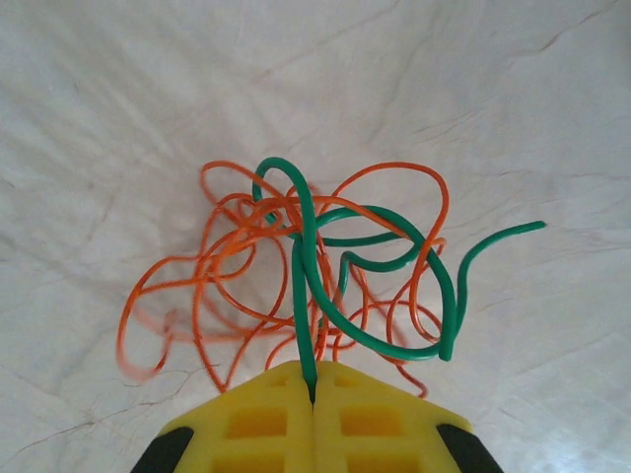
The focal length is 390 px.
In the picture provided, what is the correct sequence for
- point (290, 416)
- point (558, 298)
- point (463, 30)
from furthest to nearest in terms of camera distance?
point (558, 298) > point (463, 30) > point (290, 416)

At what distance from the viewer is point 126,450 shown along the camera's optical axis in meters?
0.148

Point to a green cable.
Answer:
(301,297)

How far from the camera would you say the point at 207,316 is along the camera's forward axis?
0.150m

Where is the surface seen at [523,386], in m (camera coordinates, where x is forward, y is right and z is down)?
(0.182, 0.101, 0.071)

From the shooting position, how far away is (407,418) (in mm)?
65

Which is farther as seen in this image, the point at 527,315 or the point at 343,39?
the point at 527,315

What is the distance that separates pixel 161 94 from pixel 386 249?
0.346 feet

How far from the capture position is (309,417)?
0.066m

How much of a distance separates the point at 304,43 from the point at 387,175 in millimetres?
61

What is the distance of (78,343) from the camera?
0.141 meters

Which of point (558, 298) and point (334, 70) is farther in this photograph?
point (558, 298)

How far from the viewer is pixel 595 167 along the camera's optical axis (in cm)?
17.9

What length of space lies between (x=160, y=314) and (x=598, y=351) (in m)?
0.206

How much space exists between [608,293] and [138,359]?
0.216 m

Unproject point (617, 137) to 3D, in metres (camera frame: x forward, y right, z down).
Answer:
(0.180, 0.144, -0.047)

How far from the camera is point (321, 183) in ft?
0.504

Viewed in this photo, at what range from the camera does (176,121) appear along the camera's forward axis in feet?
0.462
